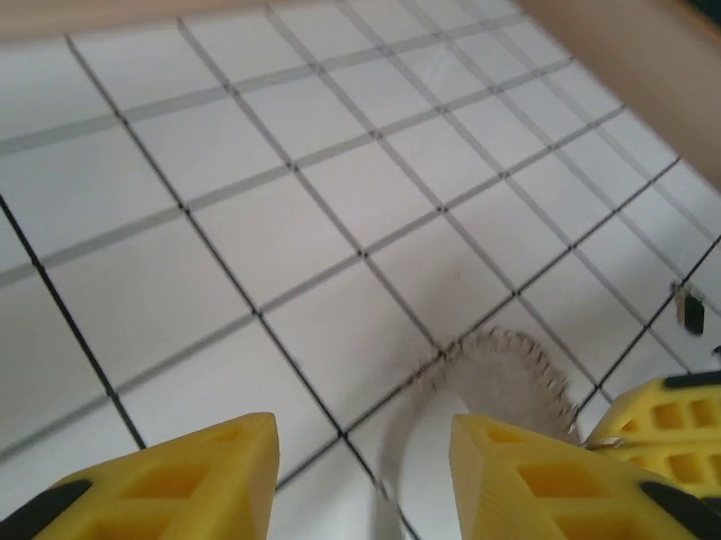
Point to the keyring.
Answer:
[513,366]

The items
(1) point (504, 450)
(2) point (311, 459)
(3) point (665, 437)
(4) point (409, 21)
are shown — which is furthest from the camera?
(4) point (409, 21)

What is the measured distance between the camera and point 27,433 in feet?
0.787

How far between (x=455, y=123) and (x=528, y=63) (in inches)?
8.06

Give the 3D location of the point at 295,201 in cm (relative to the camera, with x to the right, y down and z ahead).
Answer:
(-5.2, -5.8, 36.9)

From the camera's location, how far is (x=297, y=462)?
273mm

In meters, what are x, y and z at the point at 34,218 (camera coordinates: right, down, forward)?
(-0.218, -0.036, 0.297)

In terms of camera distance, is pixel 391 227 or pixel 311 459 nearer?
pixel 311 459

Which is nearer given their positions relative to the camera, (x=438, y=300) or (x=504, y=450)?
(x=504, y=450)

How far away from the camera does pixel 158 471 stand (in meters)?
0.072

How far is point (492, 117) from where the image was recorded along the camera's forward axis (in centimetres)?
50.9

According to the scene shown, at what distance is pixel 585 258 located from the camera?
1.444 ft

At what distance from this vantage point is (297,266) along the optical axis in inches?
13.35

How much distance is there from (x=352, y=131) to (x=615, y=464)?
15.71 inches

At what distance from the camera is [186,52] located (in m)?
0.415

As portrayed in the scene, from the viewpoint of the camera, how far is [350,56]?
48.6cm

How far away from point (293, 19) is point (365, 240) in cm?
28.8

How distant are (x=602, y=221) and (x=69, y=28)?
1.795 feet
